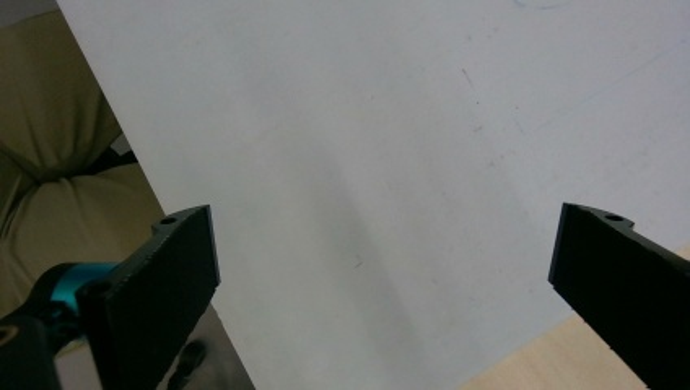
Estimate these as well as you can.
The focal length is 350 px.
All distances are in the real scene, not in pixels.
Q1. Calculate the distance from point (469, 114) to point (435, 78).
A1. Approximately 3.6 centimeters.

Q2. At what distance from the camera does point (126, 83) appear?
A2. It's roughly 25.4 centimeters from the lens.

Q3. How far back from the lens is point (661, 160)?
A3. Maybe 25.3 centimeters.

Q4. Camera distance of point (238, 177)?
A4. Maybe 24.7 centimeters.

